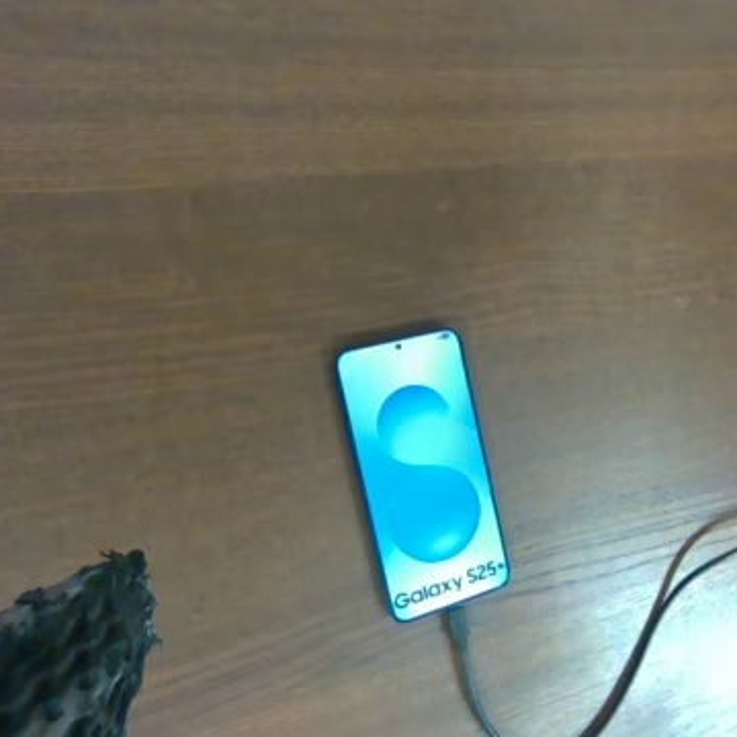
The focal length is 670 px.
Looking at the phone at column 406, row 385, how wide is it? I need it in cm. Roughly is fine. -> 7 cm
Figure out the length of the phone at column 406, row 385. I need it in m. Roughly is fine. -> 0.16 m
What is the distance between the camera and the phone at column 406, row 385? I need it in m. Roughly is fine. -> 0.38 m
